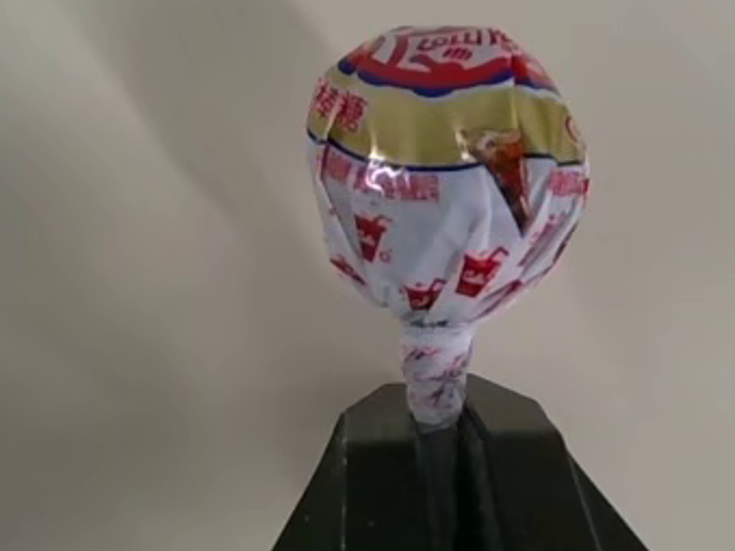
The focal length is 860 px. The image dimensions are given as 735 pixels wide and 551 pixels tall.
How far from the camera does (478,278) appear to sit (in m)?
0.077

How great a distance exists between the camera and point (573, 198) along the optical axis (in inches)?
3.10

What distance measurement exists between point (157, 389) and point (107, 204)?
2.4cm

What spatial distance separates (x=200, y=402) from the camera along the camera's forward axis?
10.7 centimetres

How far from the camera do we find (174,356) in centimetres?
10.8

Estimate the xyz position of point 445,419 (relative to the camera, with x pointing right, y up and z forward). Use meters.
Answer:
(0.008, -0.014, 0.083)

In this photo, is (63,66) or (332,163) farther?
(63,66)

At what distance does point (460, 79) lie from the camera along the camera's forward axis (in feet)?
0.248

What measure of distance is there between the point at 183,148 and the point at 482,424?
0.056 meters

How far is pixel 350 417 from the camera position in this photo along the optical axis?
3.31 inches

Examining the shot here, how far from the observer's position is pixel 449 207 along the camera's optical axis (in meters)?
0.073

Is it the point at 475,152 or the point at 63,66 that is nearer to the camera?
the point at 475,152

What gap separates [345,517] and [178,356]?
1.79 inches

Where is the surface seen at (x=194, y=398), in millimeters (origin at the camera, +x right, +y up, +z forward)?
(-22, -16, 107)

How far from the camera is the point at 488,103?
0.075 metres

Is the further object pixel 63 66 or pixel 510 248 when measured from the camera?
pixel 63 66

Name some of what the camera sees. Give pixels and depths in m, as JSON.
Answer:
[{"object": "lollipop", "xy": [449, 200], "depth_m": 0.073}]
